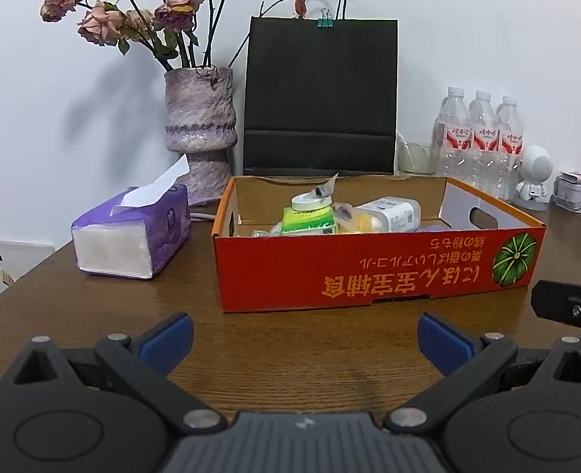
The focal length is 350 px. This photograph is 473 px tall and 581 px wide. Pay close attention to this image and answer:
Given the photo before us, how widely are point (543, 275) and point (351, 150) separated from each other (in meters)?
0.355

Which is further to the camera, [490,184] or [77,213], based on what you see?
[77,213]

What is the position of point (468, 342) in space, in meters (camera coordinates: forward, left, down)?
(0.098, -0.056, 0.034)

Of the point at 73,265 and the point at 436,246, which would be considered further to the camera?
the point at 73,265

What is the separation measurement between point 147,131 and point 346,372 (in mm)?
658

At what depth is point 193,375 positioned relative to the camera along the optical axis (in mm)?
224

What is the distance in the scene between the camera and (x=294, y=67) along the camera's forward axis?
0.533 meters

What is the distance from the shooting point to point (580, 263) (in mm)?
369

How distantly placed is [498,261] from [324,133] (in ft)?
1.171

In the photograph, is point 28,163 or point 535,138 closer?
point 535,138

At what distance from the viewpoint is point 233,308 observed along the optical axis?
29.5cm

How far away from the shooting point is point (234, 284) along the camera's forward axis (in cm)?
28.5

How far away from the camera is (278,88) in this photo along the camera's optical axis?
543 millimetres

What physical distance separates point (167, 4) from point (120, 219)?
1.071 ft

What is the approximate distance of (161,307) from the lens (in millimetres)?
303

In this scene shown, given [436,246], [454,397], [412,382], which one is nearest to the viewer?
[454,397]

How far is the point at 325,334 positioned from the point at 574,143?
0.791 m

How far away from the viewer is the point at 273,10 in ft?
1.869

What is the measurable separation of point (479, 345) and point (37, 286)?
416 mm

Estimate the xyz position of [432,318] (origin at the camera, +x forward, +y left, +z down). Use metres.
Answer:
(0.125, -0.054, 0.032)

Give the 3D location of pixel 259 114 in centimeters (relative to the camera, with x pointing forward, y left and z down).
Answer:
(55.6, 5.2, -19.9)

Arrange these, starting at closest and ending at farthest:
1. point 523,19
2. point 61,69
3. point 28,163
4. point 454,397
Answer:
point 454,397 < point 523,19 < point 61,69 < point 28,163

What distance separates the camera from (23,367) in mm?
68
